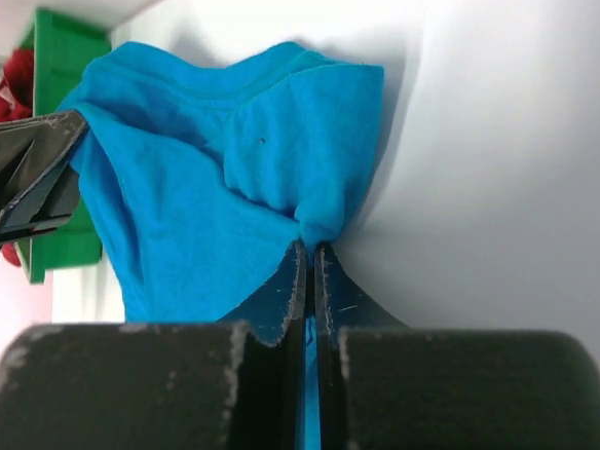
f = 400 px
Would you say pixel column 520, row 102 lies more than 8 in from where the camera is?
no
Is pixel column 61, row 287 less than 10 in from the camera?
no
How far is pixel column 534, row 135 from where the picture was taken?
4.1 in
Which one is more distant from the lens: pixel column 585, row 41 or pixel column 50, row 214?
pixel column 50, row 214
